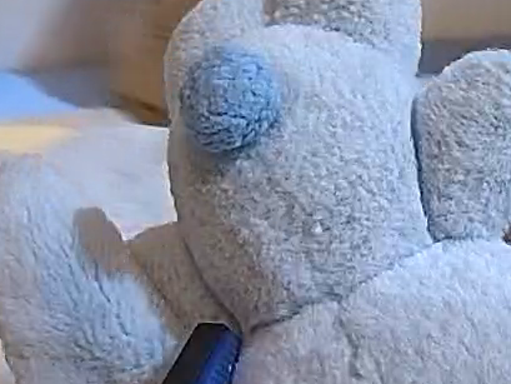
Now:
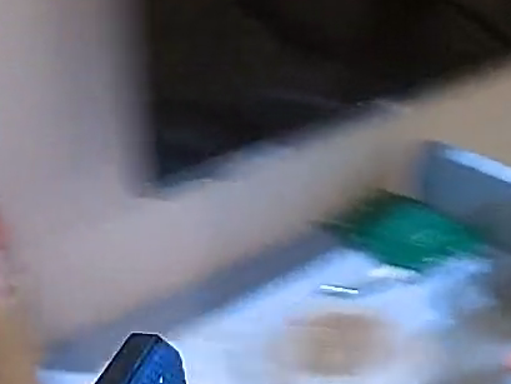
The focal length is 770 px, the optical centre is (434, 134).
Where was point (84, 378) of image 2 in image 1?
hidden
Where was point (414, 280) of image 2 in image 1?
out of view
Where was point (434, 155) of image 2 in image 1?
out of view
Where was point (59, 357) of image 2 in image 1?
hidden
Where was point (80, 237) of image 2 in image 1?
out of view
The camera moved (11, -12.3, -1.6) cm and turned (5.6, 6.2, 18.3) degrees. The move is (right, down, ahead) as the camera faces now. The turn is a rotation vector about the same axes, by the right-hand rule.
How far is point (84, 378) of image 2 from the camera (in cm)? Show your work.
In image 1: hidden, so can't triangulate
Depth ≈ 51.0 cm
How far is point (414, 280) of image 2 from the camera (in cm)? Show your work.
In image 1: out of view, so can't triangulate
Depth ≈ 66.3 cm
